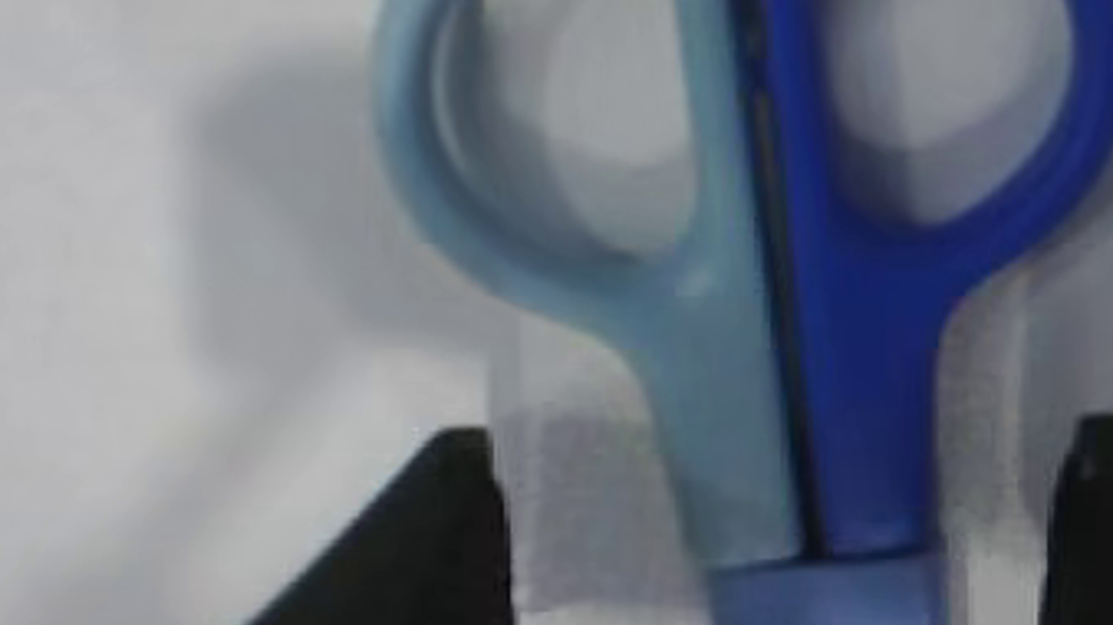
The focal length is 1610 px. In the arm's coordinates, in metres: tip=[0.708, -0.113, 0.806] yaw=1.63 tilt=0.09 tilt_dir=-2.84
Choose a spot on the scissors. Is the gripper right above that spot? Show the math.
Scissors: pixel (831, 393)
Spot straight below the gripper: (771, 466)
Error right in the picture ~ 0.004 m
Error up in the picture ~ 0.007 m
Picture right, in the arm's axes = (cos(yaw), sin(yaw)) = (cos(1.63), sin(1.63)) = (-0.059, 0.998)
Picture up, in the arm's axes = (-sin(yaw), cos(yaw)) = (-0.998, -0.059)
Move = error right * picture right + error up * picture up = 0.004 * (-0.059, 0.998) + 0.007 * (-0.998, -0.059) = (-0.007, 0.004) m
New position = tip + move = (0.708, -0.113) + (-0.007, 0.004) = (0.701, -0.109) m
Distance to move = sqrt((-0.007)**2 + 0.004**2) = 0.008 m
Lined up (within 0.02 m)? 0.008 < 0.02, so yes
